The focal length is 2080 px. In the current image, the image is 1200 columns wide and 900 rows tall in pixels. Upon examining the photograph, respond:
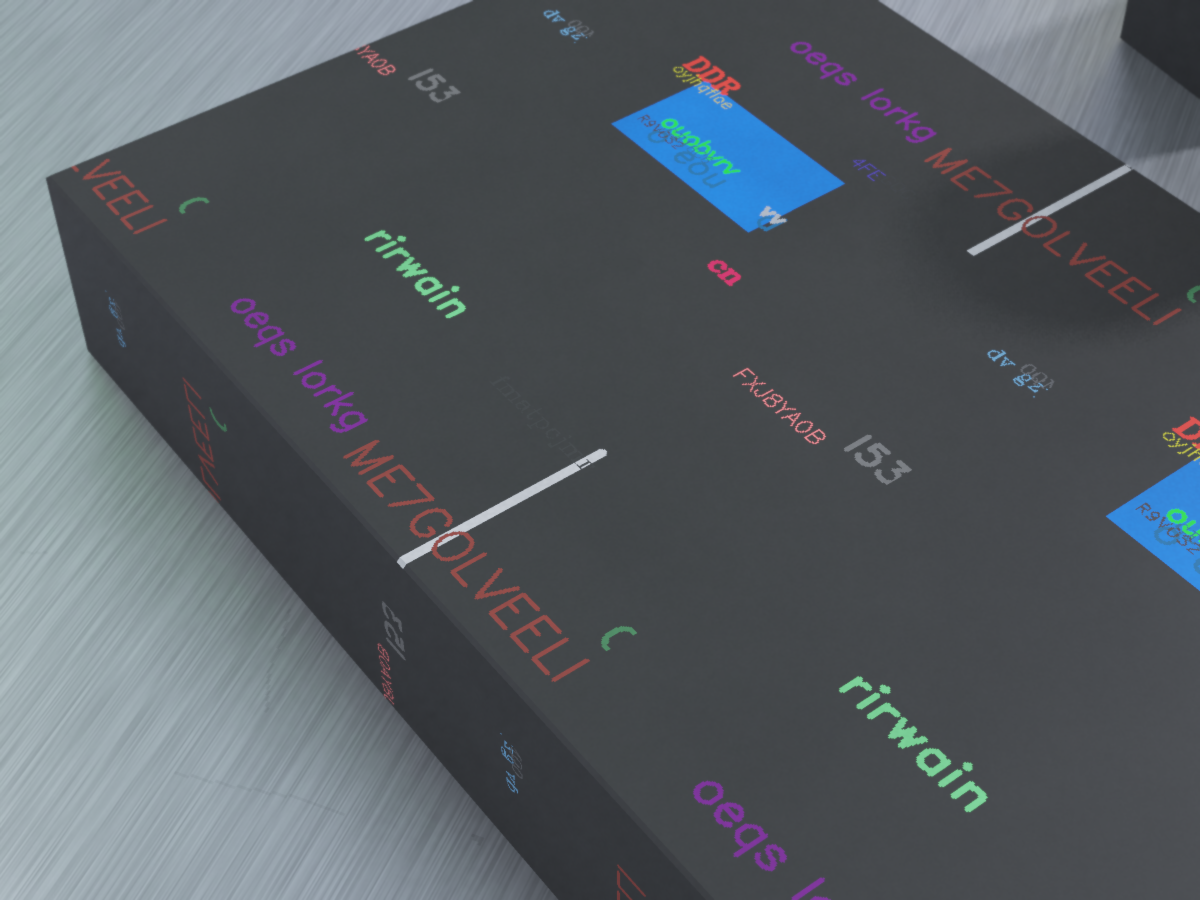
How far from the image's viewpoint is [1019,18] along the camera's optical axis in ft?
1.98

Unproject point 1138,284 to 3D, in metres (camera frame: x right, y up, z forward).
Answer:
(0.113, 0.035, 0.438)

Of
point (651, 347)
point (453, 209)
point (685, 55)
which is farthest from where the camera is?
point (685, 55)

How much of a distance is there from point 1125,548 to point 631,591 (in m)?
0.09

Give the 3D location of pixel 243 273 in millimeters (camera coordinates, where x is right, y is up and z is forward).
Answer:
(-76, 37, 441)

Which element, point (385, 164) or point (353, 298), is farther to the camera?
point (385, 164)

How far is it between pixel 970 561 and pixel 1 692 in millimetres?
200

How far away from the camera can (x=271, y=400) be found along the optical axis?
414 mm

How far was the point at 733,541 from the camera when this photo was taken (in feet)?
1.27

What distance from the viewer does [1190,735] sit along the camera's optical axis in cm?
35.6

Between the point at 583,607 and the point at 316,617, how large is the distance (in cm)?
8.9

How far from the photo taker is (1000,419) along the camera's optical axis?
410 mm

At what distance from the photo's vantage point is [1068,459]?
0.40m

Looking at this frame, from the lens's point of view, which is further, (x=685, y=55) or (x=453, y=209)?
(x=685, y=55)

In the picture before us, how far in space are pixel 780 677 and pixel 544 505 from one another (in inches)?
2.32

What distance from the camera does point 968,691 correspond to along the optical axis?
36.3 cm

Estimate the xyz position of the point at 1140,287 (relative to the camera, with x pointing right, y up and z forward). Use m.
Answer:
(0.114, 0.034, 0.437)

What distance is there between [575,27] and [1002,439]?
16.4cm

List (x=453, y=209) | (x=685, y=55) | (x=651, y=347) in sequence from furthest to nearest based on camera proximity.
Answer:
1. (x=685, y=55)
2. (x=453, y=209)
3. (x=651, y=347)

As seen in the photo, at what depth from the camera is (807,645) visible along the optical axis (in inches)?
14.56

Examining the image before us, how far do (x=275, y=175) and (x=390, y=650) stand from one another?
118 mm

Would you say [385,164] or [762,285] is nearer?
[762,285]

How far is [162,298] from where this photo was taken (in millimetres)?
436
